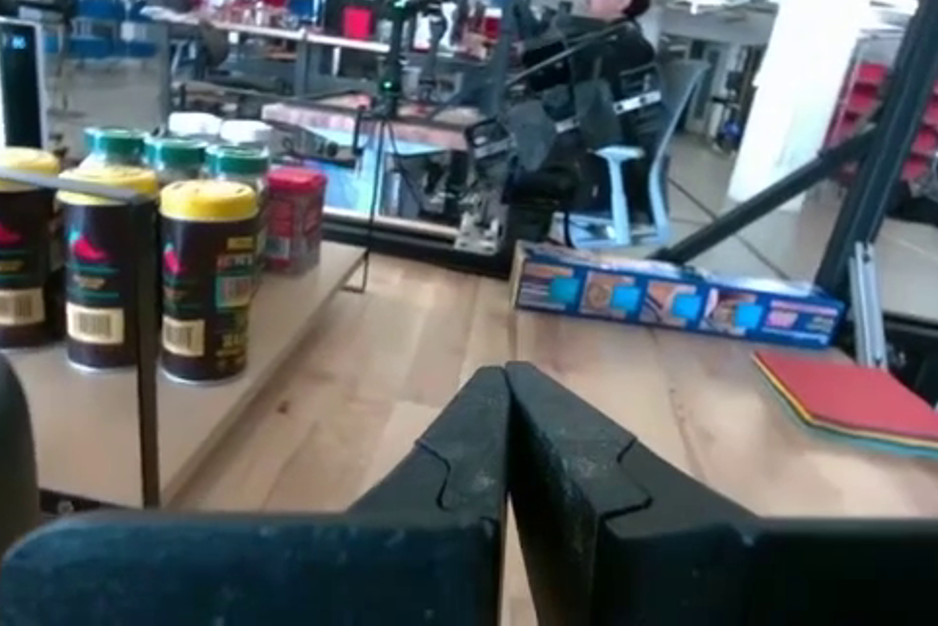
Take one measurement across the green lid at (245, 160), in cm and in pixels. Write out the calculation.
Actual size ≈ 4.3 cm
Edges: (207, 160), (270, 160)
Apparent size = 270 - 207 = 63 px
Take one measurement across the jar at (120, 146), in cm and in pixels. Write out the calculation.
Actual size ≈ 3.8 cm
Edges: (88, 146), (143, 146)
Apparent size = 143 - 88 = 55 px
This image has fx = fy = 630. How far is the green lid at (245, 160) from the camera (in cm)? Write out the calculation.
Depth = focal length * actual size / apparent size = 630 * 4.3 / 63 = 43.0 cm
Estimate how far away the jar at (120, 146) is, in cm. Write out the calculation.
Depth = focal length * actual size / apparent size = 630 * 3.8 / 55 = 43.5 cm
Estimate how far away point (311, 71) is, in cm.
366.2
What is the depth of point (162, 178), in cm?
44.7
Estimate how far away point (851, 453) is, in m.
0.484
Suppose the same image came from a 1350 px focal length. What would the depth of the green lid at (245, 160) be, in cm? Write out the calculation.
Depth = focal length * actual size / apparent size = 1350 * 4.3 / 63 = 92.1 cm
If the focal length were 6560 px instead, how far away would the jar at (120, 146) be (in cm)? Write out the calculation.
Depth = focal length * actual size / apparent size = 6560 * 3.8 / 55 = 453.2 cm
